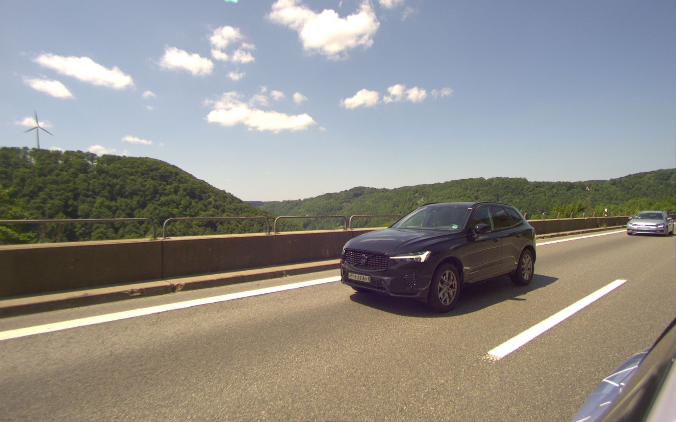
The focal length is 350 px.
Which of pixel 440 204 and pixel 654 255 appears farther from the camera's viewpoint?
pixel 654 255

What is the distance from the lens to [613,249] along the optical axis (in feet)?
41.2

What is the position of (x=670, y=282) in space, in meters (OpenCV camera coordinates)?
(6.72, 1.46, 6.96)

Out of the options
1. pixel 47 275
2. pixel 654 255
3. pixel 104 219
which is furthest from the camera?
pixel 654 255

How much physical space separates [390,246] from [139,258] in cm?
456

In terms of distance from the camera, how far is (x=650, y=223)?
19.9 meters

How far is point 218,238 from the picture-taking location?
7336mm

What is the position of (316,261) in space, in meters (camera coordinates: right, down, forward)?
(-0.43, 1.30, 8.68)

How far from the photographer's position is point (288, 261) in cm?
846

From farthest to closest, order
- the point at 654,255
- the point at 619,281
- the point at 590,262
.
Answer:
the point at 654,255
the point at 590,262
the point at 619,281

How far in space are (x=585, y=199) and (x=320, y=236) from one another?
38834mm

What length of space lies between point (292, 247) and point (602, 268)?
24.9ft

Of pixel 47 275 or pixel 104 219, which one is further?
pixel 104 219

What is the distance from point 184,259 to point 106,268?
1.31m

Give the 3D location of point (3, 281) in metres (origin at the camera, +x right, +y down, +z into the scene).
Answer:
(-4.89, 1.06, 5.18)

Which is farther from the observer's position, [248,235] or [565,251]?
[565,251]

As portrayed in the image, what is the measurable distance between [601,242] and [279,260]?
14.5m

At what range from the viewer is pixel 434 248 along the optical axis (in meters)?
5.16

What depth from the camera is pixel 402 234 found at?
566 cm

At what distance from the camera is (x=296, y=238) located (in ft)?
28.2

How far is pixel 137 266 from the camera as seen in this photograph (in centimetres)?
634

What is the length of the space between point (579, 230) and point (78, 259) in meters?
24.3

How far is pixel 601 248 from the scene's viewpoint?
12947 millimetres
